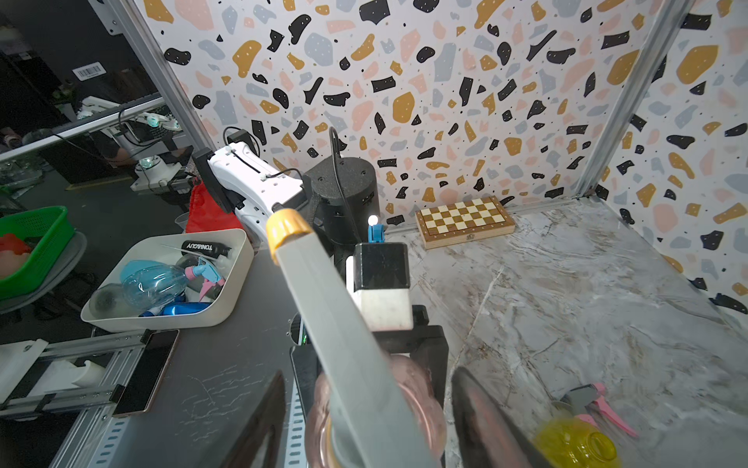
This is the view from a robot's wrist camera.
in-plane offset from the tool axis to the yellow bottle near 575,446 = right by 258 mm / down by 282 mm
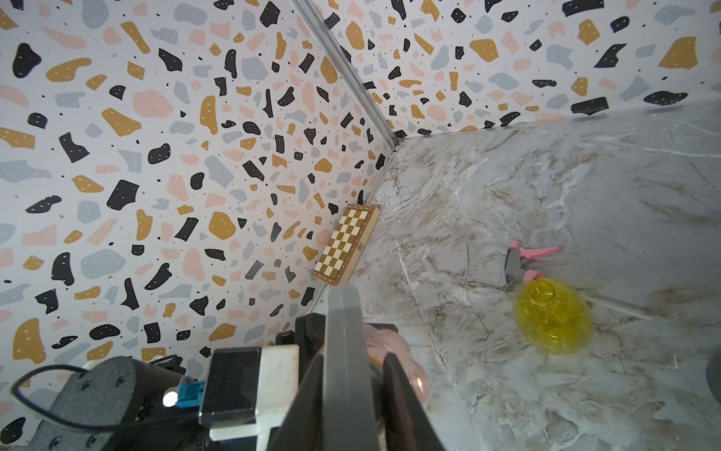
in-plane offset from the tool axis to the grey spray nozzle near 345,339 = left by 4 mm / up by 19 mm
